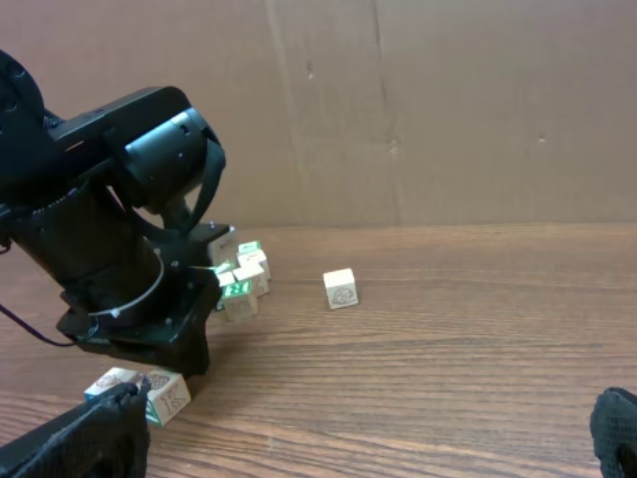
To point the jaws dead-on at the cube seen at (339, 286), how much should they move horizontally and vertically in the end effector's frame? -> left by 4.4cm, down by 15.8cm
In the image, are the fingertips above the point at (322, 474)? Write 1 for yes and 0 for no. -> 1
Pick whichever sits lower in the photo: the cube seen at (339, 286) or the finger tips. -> the finger tips
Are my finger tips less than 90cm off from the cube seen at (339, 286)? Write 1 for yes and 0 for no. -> 1
